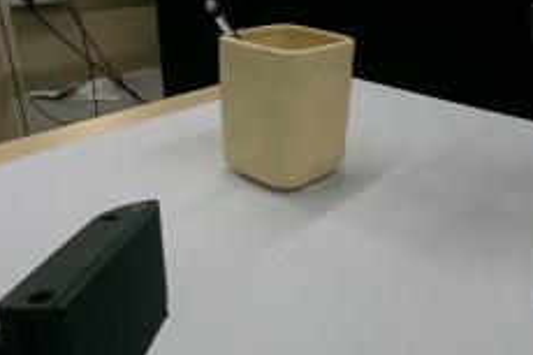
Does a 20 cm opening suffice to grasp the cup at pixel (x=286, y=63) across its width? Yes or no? Yes
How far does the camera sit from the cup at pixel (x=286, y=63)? It's roughly 34.2 cm from the lens.
